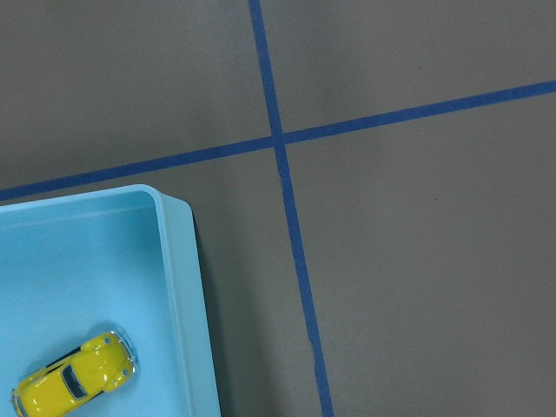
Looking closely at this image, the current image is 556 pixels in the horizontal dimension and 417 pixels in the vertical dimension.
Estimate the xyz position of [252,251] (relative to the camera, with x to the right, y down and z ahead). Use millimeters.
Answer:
(-24, 41, 368)

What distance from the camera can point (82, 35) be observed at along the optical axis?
0.38 m

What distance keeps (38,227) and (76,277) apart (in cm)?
5.9

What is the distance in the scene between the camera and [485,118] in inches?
13.99

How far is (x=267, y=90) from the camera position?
36.6cm

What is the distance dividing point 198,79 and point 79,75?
0.11 m

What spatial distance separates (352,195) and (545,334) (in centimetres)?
21.1

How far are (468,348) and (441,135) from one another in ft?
0.63

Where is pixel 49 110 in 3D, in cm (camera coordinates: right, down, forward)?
(-21.6, -9.1, 37.7)

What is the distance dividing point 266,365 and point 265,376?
10 millimetres

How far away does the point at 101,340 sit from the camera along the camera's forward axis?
14.15 inches

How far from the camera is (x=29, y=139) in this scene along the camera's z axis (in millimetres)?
379

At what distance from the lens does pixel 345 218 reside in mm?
363

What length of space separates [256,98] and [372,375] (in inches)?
10.73

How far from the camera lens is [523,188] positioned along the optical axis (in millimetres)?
354

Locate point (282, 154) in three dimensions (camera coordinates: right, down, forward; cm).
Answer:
(0.4, -4.8, 36.6)

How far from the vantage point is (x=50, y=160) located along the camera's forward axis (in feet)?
1.24

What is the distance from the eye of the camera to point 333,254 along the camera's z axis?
364mm
